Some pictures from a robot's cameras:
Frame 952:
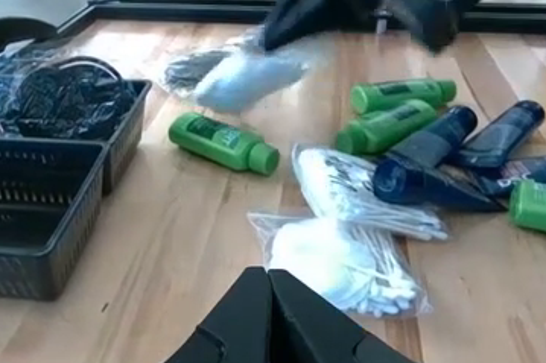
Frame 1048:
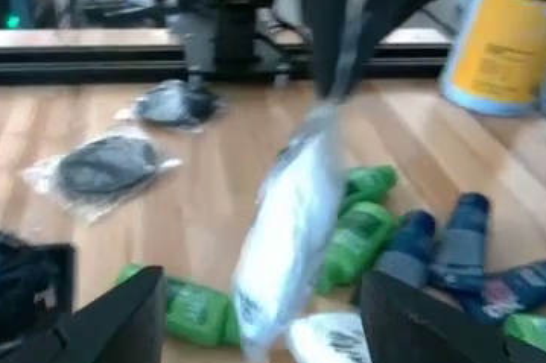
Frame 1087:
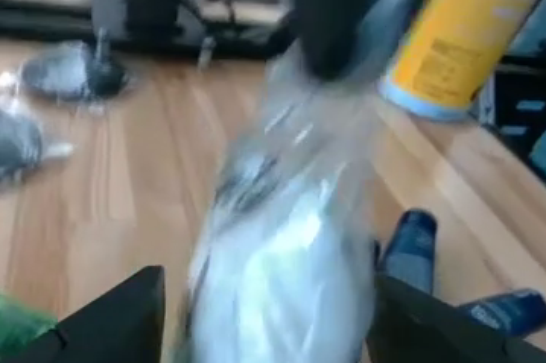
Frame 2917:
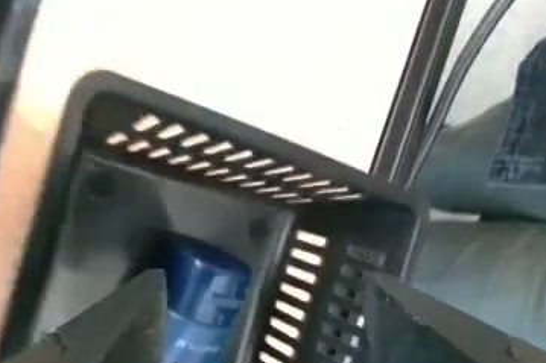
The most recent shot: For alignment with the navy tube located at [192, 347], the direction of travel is left.
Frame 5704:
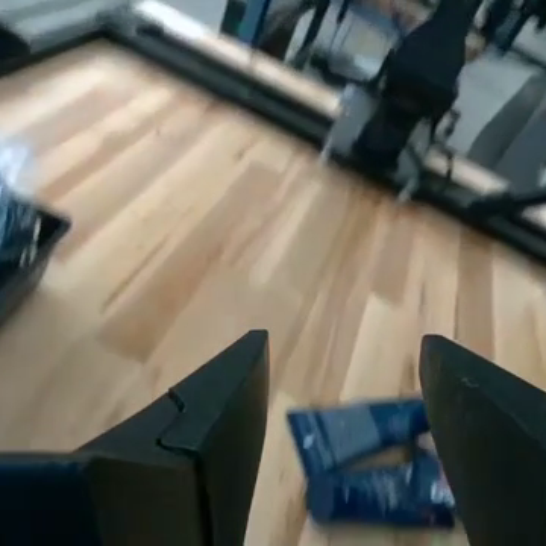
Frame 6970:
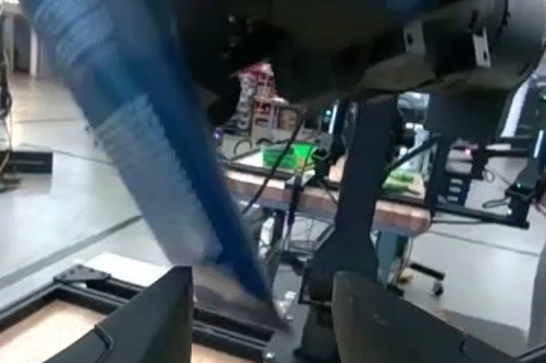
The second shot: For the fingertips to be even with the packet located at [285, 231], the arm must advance 5 centimetres.
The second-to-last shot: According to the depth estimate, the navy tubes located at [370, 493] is 29 centimetres from the camera.
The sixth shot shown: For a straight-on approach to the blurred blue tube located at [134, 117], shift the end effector 3 centimetres to the left and 4 centimetres up.
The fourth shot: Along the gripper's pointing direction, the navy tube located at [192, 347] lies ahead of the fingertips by 4 centimetres.
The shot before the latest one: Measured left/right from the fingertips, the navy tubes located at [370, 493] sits 3 centimetres to the right.
